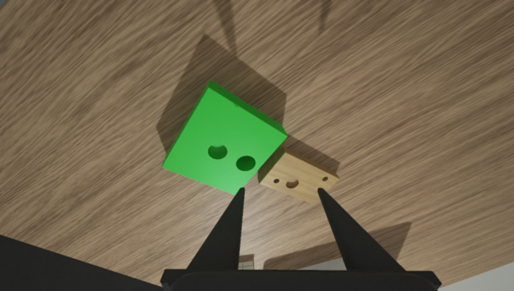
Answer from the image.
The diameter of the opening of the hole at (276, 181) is 0.007 meters.
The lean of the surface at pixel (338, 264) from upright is 0°.
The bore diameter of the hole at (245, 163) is 0.020 meters.
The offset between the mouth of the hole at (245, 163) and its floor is 0.017 meters.
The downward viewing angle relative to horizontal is 55°.
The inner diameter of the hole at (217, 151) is 0.018 meters.
